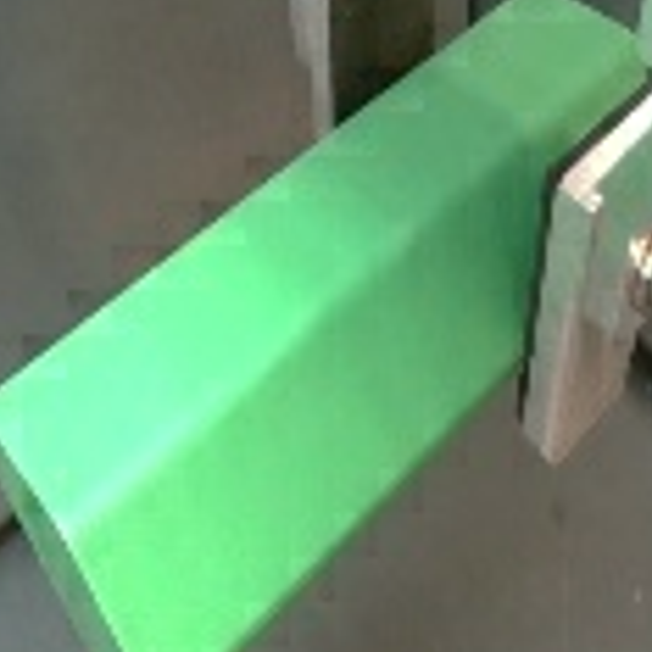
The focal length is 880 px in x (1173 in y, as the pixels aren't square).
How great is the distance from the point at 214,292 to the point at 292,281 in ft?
0.035

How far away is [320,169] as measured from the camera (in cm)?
13.4

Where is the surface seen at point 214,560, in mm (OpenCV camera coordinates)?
(-14, 22, 111)

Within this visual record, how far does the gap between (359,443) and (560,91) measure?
55 mm

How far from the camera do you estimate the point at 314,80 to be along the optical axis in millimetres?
155

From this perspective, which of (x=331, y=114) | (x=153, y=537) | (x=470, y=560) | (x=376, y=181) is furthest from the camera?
(x=470, y=560)

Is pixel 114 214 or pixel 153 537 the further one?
pixel 114 214

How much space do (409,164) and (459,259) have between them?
1.3 centimetres

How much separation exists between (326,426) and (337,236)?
0.80 inches

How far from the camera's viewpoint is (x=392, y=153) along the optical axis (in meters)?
0.134

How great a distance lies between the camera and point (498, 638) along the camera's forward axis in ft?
0.691

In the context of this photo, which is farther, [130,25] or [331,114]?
[130,25]

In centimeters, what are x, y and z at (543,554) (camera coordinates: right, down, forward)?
(5.7, 4.5, 22.2)

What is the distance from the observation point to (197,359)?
0.372 feet

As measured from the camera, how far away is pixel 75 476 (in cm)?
10.4

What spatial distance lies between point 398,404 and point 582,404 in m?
0.033

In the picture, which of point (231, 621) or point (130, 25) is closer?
point (231, 621)

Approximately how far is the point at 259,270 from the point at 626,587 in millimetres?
137

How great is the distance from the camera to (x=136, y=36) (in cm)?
25.2

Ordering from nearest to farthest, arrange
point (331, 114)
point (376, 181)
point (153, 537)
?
1. point (153, 537)
2. point (376, 181)
3. point (331, 114)

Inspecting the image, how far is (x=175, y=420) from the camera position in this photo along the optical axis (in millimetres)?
108

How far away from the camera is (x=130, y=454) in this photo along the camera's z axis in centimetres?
10.5

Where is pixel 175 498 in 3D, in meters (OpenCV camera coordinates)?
(-0.018, 0.016, 0.107)
